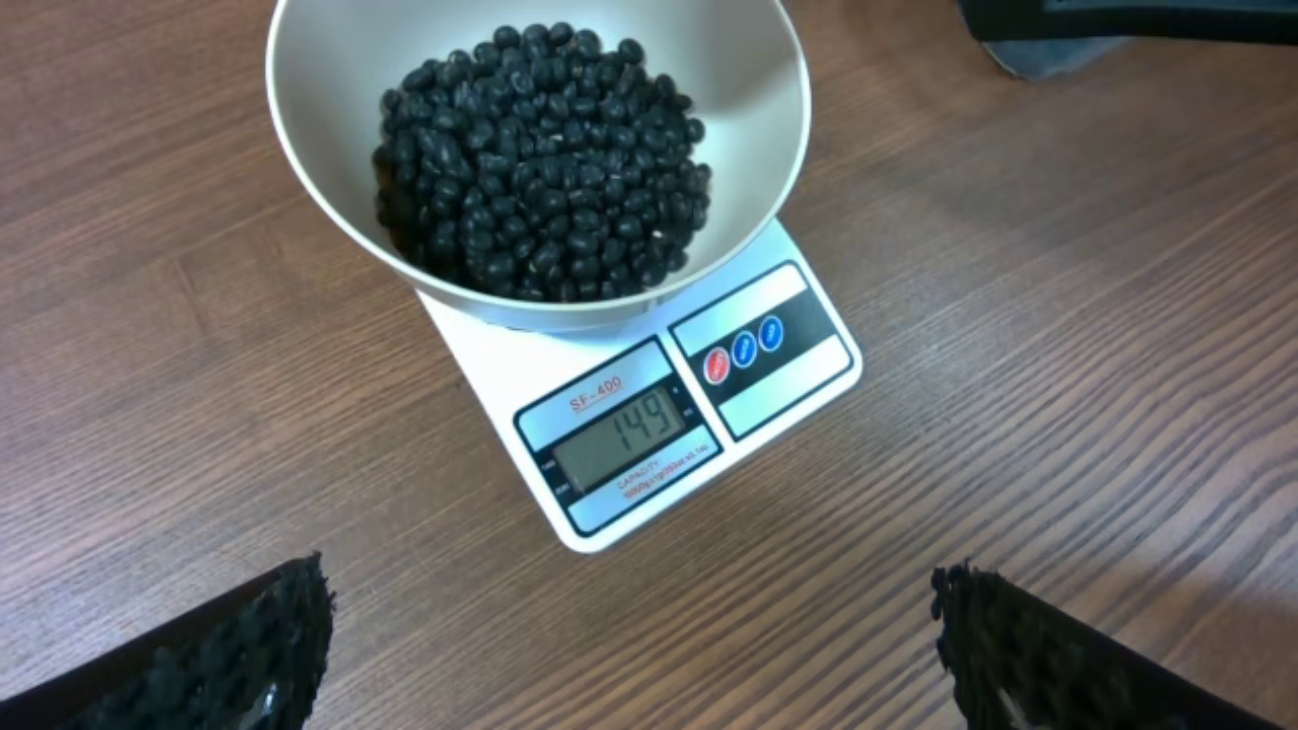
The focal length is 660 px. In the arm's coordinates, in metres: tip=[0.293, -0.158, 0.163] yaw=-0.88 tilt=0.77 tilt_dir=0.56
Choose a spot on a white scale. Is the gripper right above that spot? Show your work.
White scale: pixel (670, 408)
Going straight down, the gripper lands at: (589, 581)
Offset right in the image ≈ 0.029 m
Offset up in the image ≈ 0.068 m
Image right, in the arm's axes = (cos(yaw), sin(yaw)) = (cos(-0.88), sin(-0.88)) = (0.637, -0.771)
Image up, in the arm's axes = (-sin(yaw), cos(yaw)) = (0.771, 0.637)
Move = offset right × image right + offset up × image up = 0.029 × (0.637, -0.771) + 0.068 × (0.771, 0.637) = (0.071, 0.021) m
Target = tip + move = (0.293, -0.158) + (0.071, 0.021) = (0.364, -0.137) m
Length of the move = √(0.071² + 0.021²) = 0.074 m
Lined up (within 0.02 m)? 0.074 ≥ 0.02, so no
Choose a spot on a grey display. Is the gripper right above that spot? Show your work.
Grey display: pixel (633, 430)
Going straight down, the gripper lands at: (589, 581)
Offset right in the image ≈ 0.014 m
Offset up in the image ≈ 0.058 m
Image right, in the arm's axes = (cos(yaw), sin(yaw)) = (cos(-0.88), sin(-0.88)) = (0.637, -0.771)
Image up, in the arm's axes = (-sin(yaw), cos(yaw)) = (0.771, 0.637)
Move = offset right × image right + offset up × image up = 0.014 × (0.637, -0.771) + 0.058 × (0.771, 0.637) = (0.054, 0.026) m
Target = tip + move = (0.293, -0.158) + (0.054, 0.026) = (0.347, -0.132) m
Length of the move = √(0.054² + 0.026²) = 0.060 m
Lined up (within 0.02 m)? 0.060 ≥ 0.02, so no
